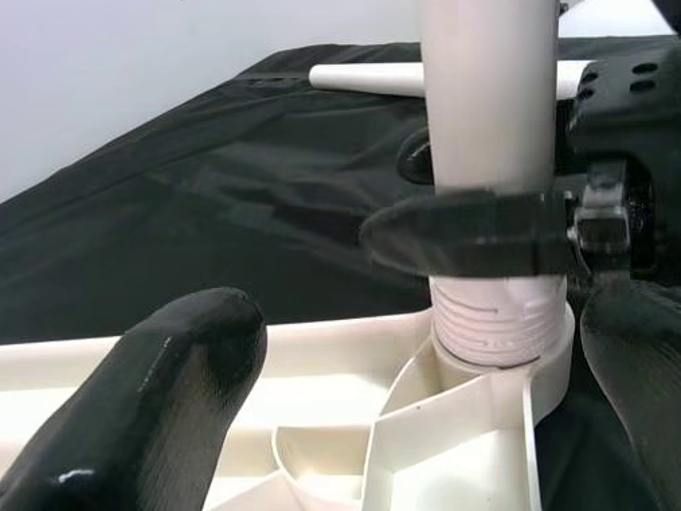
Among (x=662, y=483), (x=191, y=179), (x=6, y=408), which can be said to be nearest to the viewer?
(x=662, y=483)

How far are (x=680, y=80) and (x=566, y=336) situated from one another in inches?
3.61

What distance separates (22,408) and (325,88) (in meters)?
0.427

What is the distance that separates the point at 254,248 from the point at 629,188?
22.4 centimetres

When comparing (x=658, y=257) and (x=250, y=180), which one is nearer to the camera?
(x=658, y=257)

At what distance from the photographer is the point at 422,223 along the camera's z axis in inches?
6.02

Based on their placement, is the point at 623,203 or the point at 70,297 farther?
the point at 70,297

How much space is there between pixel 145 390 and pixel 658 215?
0.121 meters

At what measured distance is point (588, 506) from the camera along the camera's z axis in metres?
0.158

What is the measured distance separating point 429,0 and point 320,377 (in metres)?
0.142

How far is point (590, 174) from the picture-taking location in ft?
0.429

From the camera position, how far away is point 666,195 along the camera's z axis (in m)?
0.122

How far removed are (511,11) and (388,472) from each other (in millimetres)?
141

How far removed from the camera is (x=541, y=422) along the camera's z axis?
0.604 feet

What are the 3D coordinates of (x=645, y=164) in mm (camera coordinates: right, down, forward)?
(74, -22, 124)

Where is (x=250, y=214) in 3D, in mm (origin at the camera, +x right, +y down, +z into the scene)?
(-58, -25, 349)

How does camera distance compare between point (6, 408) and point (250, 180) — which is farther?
point (250, 180)

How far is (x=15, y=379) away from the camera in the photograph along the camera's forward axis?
0.237 meters

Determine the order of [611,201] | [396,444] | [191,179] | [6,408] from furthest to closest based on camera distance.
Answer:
[191,179] → [6,408] → [396,444] → [611,201]

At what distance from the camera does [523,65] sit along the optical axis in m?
0.137

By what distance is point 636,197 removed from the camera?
5.05 inches

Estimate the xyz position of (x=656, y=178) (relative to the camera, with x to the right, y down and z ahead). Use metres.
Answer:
(0.076, -0.019, 0.123)

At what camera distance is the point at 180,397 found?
6.8 cm
